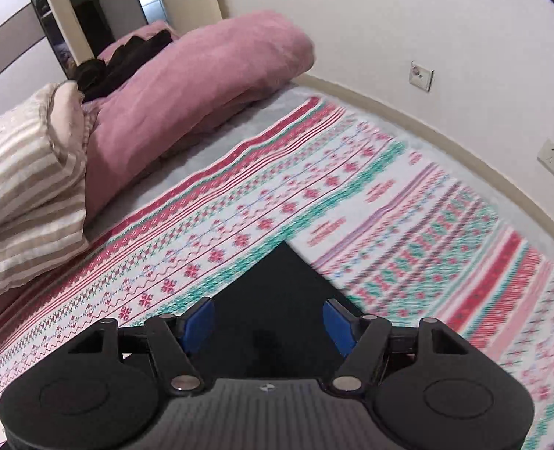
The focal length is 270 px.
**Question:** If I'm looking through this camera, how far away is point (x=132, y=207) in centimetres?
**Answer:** around 33.9 centimeters

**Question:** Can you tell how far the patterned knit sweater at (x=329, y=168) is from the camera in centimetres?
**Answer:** This image doesn't seem to have a patterned knit sweater in it.

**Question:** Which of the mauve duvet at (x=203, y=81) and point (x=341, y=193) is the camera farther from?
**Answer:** the mauve duvet at (x=203, y=81)

